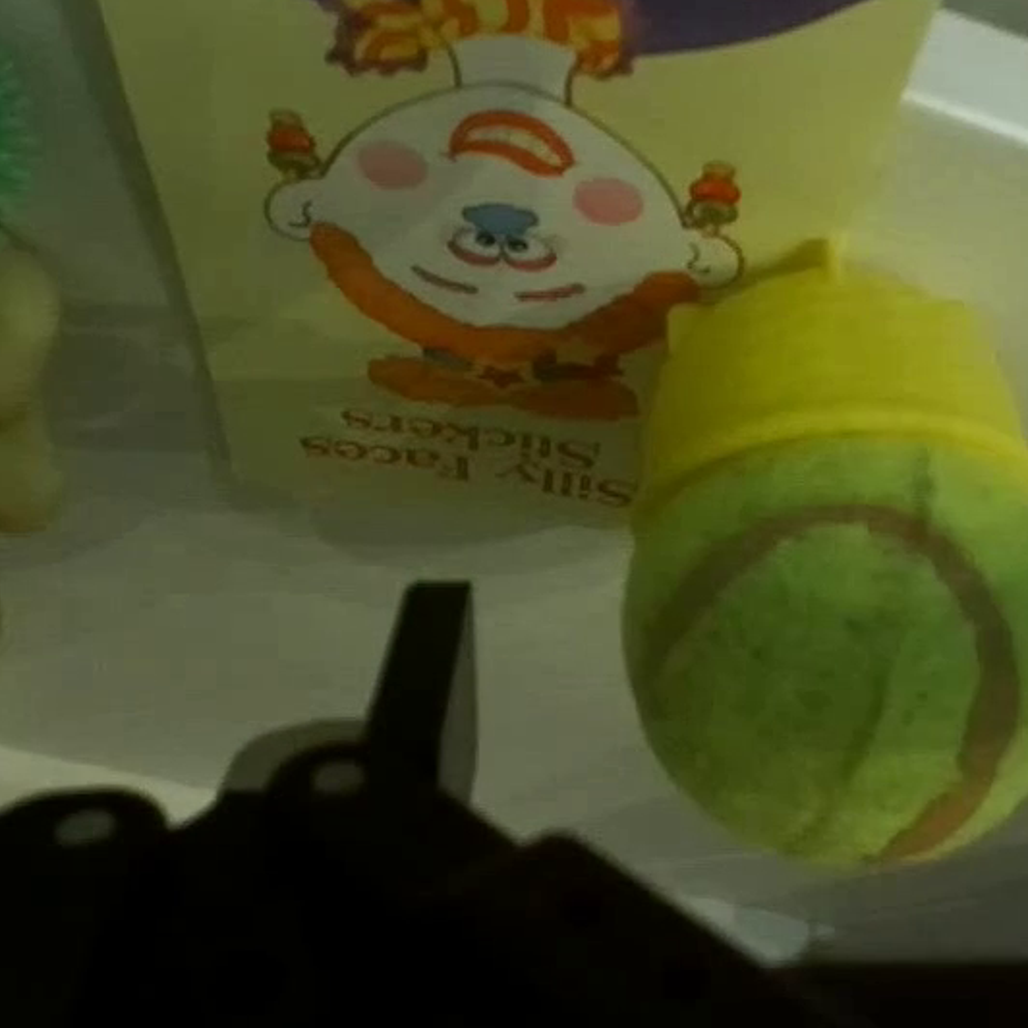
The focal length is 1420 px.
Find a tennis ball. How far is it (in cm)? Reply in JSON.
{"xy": [860, 640], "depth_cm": 16.4}
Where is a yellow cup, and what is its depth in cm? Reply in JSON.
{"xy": [843, 360], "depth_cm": 19.3}
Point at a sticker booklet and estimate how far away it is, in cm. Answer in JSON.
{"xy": [511, 198], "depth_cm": 20.4}
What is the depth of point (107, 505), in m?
0.313
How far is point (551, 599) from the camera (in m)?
0.327
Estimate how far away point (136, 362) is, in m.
0.259
